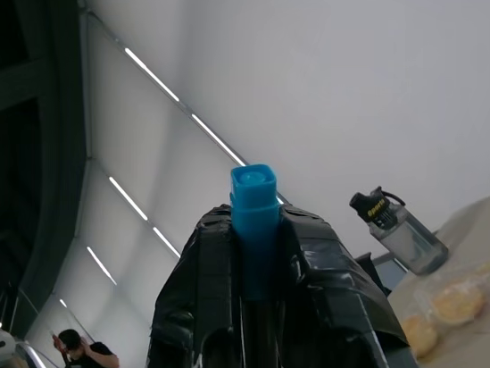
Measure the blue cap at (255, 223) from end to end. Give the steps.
Real size ≈ 3.2 cm
Endpoints: (253, 165), (259, 300)
Size in the image = √((259 - 253)² + (300 - 165)²) = 135 px
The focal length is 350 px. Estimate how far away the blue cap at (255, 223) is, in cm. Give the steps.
Distance = focal length · real size / size in the image = 350 · 3.2 / 135 = 8.3 cm
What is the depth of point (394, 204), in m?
0.67
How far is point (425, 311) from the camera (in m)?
0.45
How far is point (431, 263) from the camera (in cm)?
64.3
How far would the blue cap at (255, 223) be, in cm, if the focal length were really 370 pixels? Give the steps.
Distance = focal length · real size / size in the image = 370 · 3.2 / 135 = 8.8 cm
